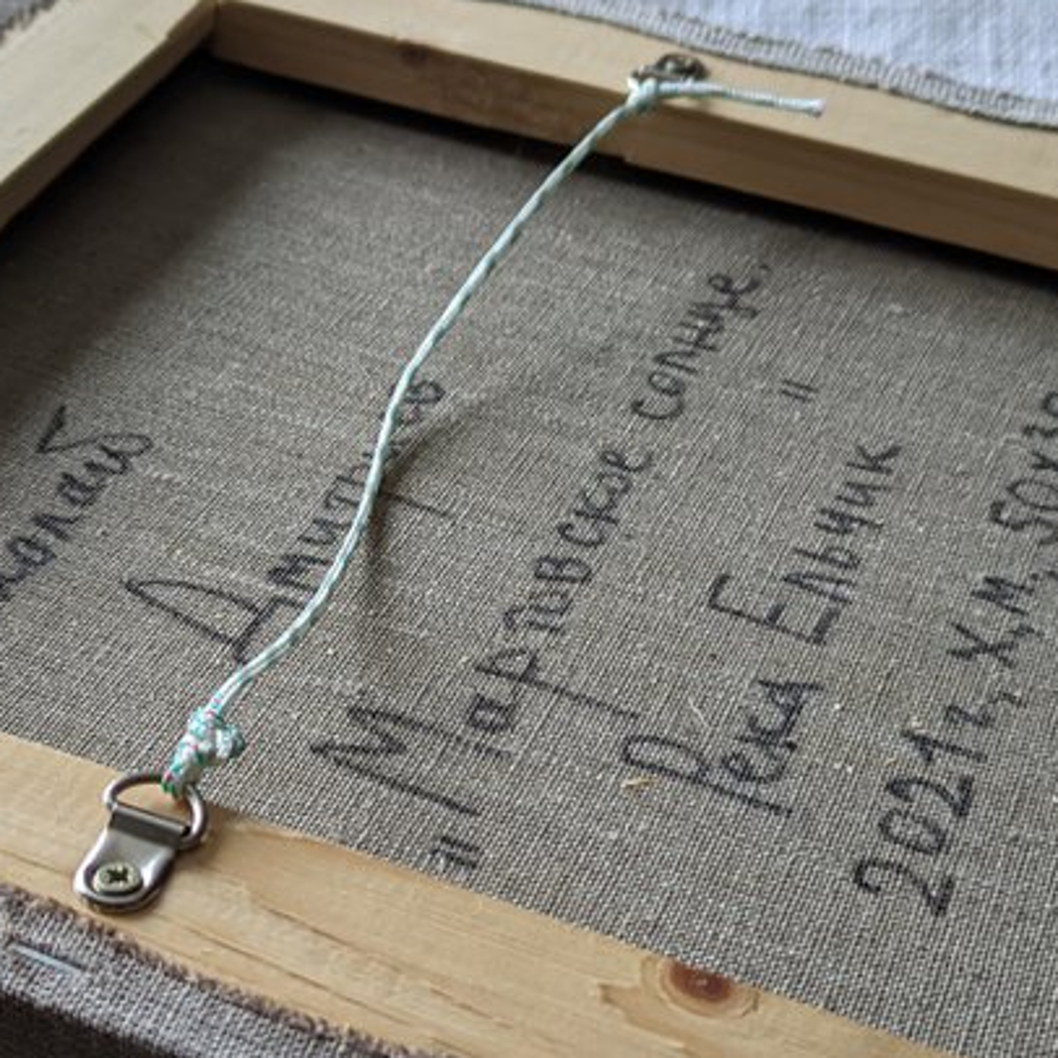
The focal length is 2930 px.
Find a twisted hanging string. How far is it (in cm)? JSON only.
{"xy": [209, 717], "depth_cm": 59.7}
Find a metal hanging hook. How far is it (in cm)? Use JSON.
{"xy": [136, 848], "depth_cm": 57.3}
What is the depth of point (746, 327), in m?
0.76
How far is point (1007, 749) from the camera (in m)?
0.64
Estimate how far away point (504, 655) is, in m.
0.65
